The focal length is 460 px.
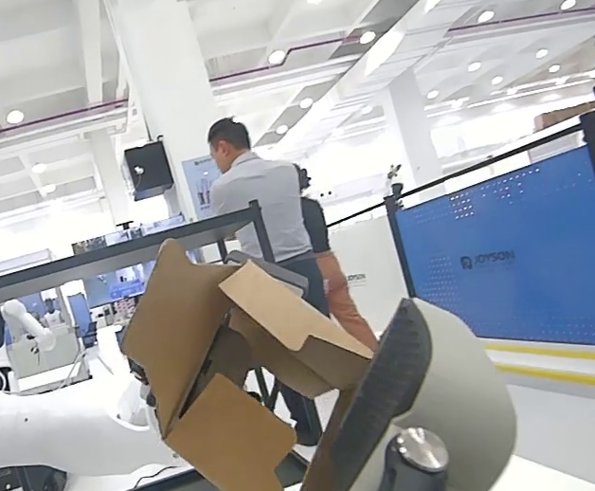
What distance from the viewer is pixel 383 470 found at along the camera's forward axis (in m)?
0.08

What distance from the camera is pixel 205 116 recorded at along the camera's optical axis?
12.750 feet

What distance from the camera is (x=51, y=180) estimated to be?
219.05 inches

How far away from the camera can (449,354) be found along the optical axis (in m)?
0.09

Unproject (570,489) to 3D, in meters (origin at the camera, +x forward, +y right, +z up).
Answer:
(0.577, 0.304, -0.278)

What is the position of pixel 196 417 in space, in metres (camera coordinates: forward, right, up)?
(0.157, -0.035, -0.063)

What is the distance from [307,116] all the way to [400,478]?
7.18m

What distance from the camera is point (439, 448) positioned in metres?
0.08

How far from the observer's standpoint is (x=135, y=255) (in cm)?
100.8

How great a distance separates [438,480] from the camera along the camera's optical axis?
0.252 ft

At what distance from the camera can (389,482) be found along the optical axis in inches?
2.95

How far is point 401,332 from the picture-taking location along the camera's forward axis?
0.10 metres

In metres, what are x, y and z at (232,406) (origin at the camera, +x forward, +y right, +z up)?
(0.161, -0.023, -0.059)
